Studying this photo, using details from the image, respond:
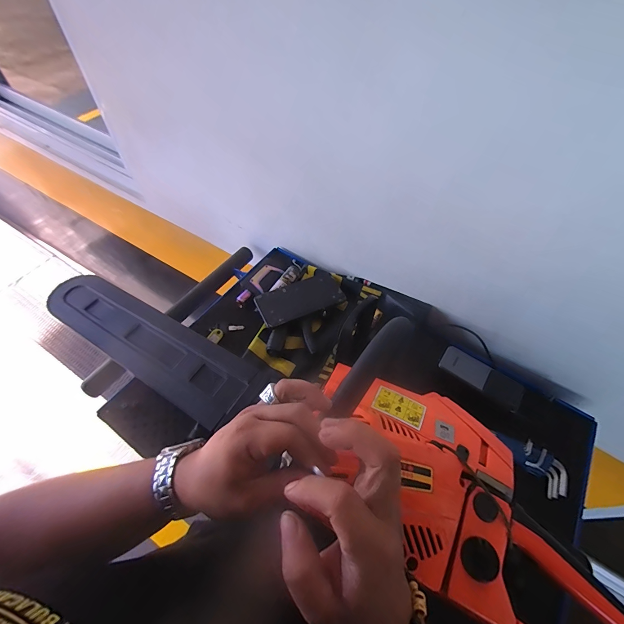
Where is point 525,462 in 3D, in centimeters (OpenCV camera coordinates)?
(32.1, 22.6, 49.0)

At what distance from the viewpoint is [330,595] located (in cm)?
19.7

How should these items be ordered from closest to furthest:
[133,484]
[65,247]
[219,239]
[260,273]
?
[133,484], [260,273], [219,239], [65,247]

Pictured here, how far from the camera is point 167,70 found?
0.774 metres

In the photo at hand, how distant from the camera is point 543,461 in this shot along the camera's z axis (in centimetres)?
48.8

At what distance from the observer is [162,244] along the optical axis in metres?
1.444

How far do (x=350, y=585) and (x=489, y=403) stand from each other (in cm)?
40.9

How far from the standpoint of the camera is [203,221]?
122.3 cm

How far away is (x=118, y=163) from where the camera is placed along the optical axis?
888 millimetres

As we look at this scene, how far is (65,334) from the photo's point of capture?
1294mm

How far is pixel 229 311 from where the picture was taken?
2.060ft

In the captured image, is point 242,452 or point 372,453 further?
point 242,452

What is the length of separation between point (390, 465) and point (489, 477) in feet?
0.701

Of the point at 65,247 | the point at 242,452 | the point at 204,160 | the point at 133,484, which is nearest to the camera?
the point at 242,452

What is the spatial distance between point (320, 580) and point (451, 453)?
19.9 centimetres

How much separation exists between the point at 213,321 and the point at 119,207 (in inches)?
38.28

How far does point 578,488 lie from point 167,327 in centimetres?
69.0

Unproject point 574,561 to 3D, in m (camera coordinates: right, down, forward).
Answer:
(0.289, 0.274, 0.359)

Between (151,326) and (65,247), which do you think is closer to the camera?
(151,326)

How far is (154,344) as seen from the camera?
0.572 meters

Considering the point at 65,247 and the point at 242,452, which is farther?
the point at 65,247

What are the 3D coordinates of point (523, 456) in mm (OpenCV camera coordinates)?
(318, 217, 492)

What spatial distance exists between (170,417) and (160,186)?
32.46 inches
